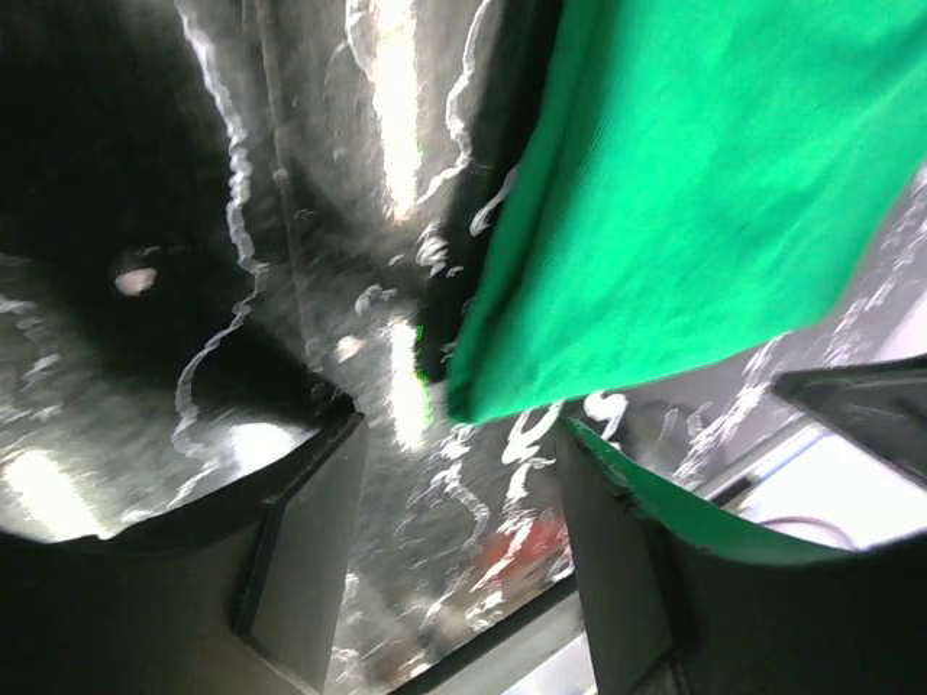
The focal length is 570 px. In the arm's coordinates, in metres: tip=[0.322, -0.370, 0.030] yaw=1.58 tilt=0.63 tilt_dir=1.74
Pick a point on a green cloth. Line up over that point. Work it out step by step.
Green cloth: pixel (722, 152)
Going straight down, the gripper lands at: (444, 409)
Offset right in the picture ≈ 0.081 m
Offset up in the picture ≈ 0.055 m
Picture right, in the arm's axes = (cos(yaw), sin(yaw)) = (cos(1.58), sin(1.58)) = (-0.009, 1.000)
Picture up, in the arm's axes = (-sin(yaw), cos(yaw)) = (-1.000, -0.009)
Move = offset right × picture right + offset up × picture up = 0.081 × (-0.009, 1.000) + 0.055 × (-1.000, -0.009) = (-0.056, 0.081) m
New position = tip + move = (0.322, -0.370) + (-0.056, 0.081) = (0.266, -0.289) m
Distance to move = √((-0.056)² + 0.081²) = 0.098 m
Lined up already (within 0.02 m)? 0.098 ≥ 0.02, so no
